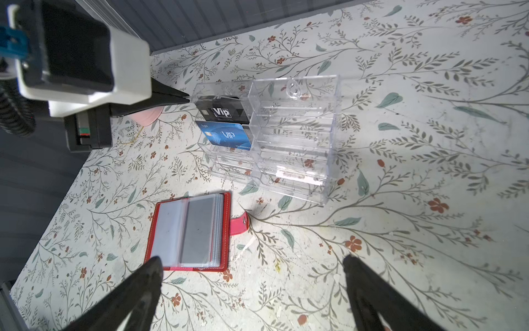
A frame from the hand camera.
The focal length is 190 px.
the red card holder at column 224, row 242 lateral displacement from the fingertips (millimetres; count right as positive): -46
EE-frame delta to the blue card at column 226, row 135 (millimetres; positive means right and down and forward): [-45, -2, 193]
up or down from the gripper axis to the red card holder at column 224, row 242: down
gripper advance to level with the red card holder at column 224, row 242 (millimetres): 125
